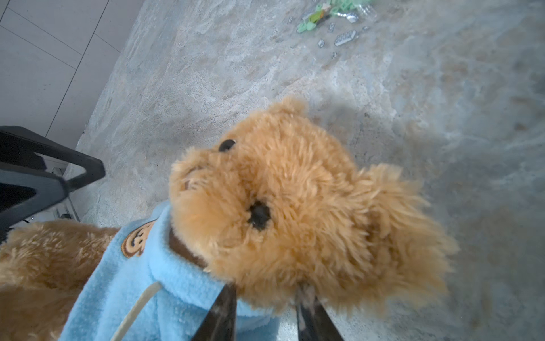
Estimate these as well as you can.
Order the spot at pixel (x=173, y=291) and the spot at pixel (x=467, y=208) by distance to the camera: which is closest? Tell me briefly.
Pretty sure it's the spot at pixel (x=173, y=291).
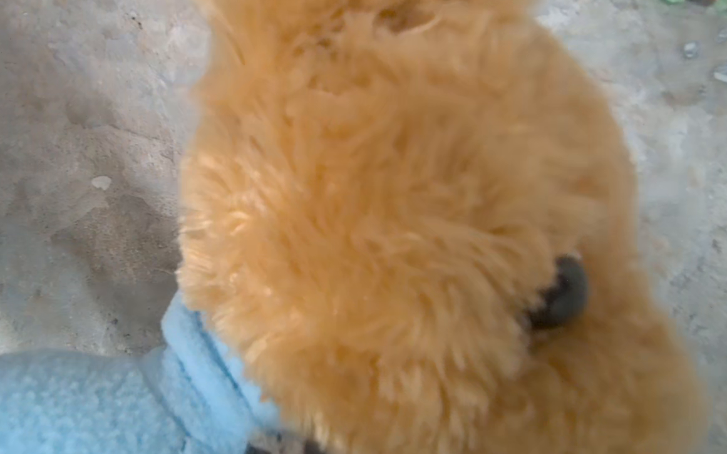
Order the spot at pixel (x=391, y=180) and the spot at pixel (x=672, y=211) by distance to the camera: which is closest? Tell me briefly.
Pretty sure it's the spot at pixel (x=391, y=180).
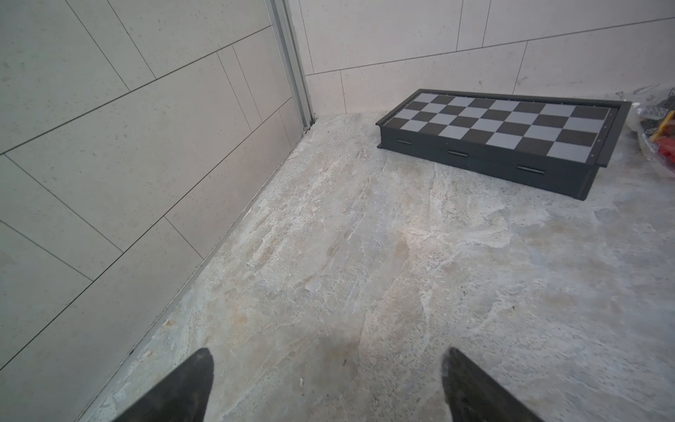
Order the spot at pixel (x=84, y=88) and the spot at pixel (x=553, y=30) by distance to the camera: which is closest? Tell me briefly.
Pretty sure it's the spot at pixel (x=84, y=88).
